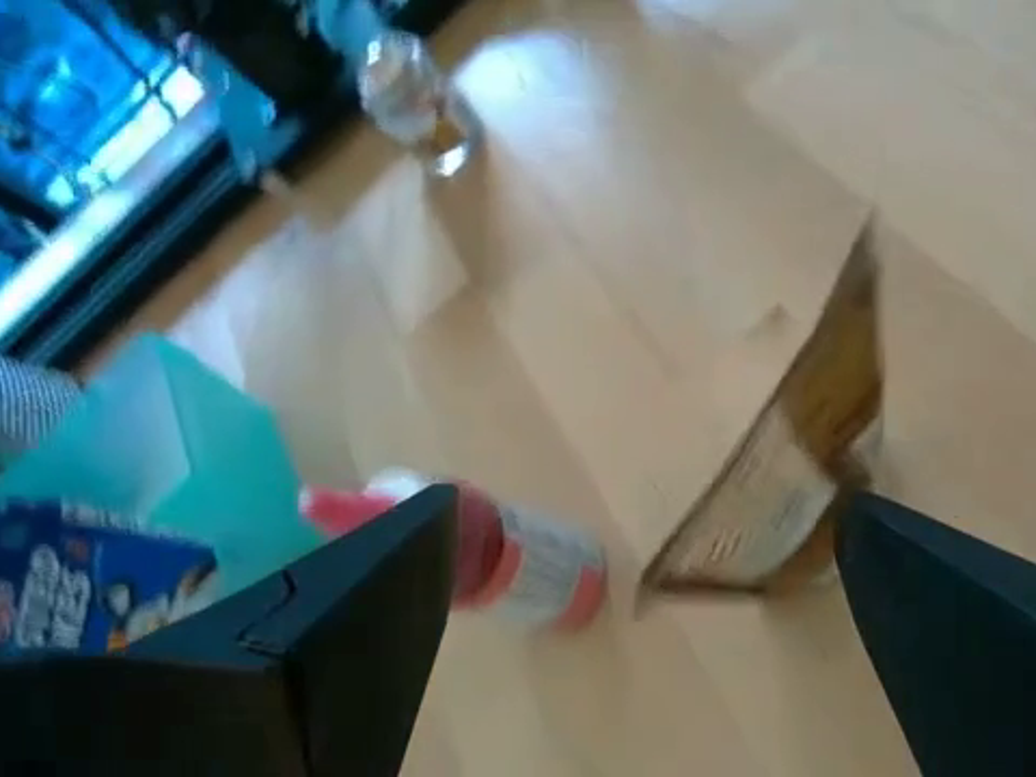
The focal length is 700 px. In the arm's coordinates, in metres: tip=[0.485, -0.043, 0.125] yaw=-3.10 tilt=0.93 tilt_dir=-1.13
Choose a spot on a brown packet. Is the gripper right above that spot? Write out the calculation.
Brown packet: at (750, 547)
Spot straight below the gripper: (813, 631)
Error right in the picture ~ 0.000 m
Error up in the picture ~ 0.011 m
Picture right, in the arm's axes = (cos(yaw), sin(yaw)) = (cos(-3.10), sin(-3.10)) = (-0.999, -0.042)
Picture up, in the arm's axes = (-sin(yaw), cos(yaw)) = (0.042, -0.999)
Move = error right * picture right + error up * picture up = 0.000 * (-0.999, -0.042) + 0.011 * (0.042, -0.999) = (0.000, -0.011) m
Target = tip + move = (0.485, -0.043) + (0.000, -0.011) = (0.485, -0.054) m
Length of the move = sqrt(0.000**2 + (-0.011)**2) = 0.011 m
Lined up (within 0.02 m)? 0.011 < 0.02, so yes
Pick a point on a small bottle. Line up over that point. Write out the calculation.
Small bottle: at (417, 108)
Spot straight below the gripper: (813, 631)
Error right in the picture ~ -0.141 m
Error up in the picture ~ 0.249 m
Picture right, in the arm's axes = (cos(yaw), sin(yaw)) = (cos(-3.10), sin(-3.10)) = (-0.999, -0.042)
Picture up, in the arm's axes = (-sin(yaw), cos(yaw)) = (0.042, -0.999)
Move = error right * picture right + error up * picture up = -0.141 * (-0.999, -0.042) + 0.249 * (0.042, -0.999) = (0.151, -0.243) m
Target = tip + move = (0.485, -0.043) + (0.151, -0.243) = (0.636, -0.286) m
Length of the move = sqrt(0.151**2 + (-0.243)**2) = 0.286 m
Lined up before the move (within 0.02 m)? 0.286 >= 0.02, so no
